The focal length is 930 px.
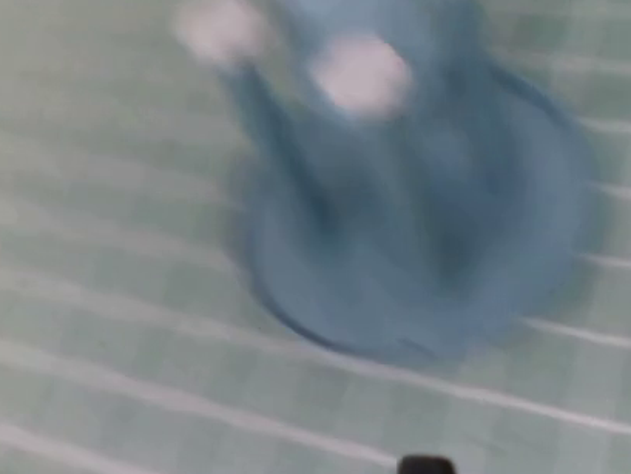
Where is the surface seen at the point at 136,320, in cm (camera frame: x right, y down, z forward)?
(-9.7, 4.6, 50.8)

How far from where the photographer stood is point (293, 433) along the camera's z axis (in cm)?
44.4

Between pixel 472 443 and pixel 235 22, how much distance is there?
0.209 metres

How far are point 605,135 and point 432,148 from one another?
0.290 ft

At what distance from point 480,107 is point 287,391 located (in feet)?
0.543

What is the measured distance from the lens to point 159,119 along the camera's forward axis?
58.5 centimetres

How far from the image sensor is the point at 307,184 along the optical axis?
0.474m

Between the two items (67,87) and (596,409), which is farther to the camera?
(67,87)

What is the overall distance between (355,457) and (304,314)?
81mm

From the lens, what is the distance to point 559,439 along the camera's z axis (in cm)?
39.8

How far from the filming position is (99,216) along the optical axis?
0.557 metres

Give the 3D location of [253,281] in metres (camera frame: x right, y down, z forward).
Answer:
(-0.033, 0.024, 0.497)

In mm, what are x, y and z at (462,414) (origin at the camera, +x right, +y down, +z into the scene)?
(66, 80, 419)

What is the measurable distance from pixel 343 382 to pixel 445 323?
5.7 cm

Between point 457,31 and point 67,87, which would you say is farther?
point 67,87

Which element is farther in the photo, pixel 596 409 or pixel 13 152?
pixel 13 152

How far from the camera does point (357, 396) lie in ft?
1.455

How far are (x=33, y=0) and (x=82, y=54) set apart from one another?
8.3 centimetres

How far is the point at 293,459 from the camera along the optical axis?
1.432 feet

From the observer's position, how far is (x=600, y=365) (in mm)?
411

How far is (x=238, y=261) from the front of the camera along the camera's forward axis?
50.9 cm
